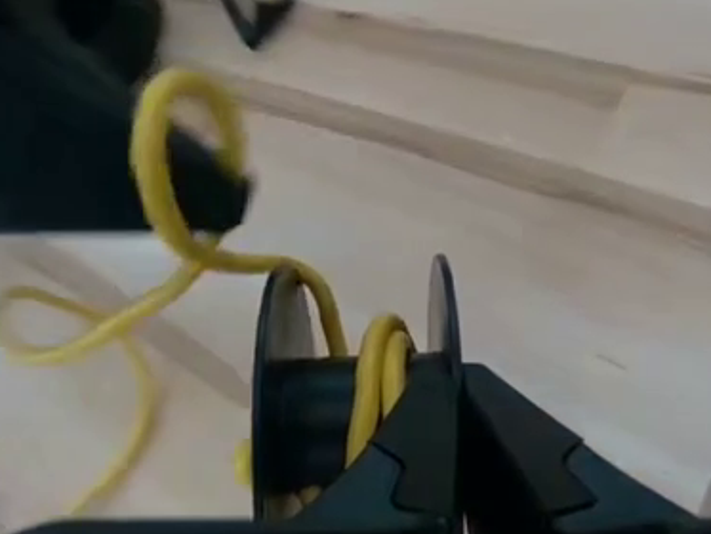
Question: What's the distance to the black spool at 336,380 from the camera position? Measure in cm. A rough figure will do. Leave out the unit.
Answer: 12

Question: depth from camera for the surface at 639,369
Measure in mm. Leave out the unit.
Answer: 184

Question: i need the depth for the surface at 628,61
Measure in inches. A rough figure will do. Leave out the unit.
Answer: 9

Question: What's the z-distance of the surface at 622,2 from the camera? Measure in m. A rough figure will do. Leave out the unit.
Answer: 0.23

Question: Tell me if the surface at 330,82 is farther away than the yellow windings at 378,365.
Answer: Yes

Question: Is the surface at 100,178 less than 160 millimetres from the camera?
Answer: Yes

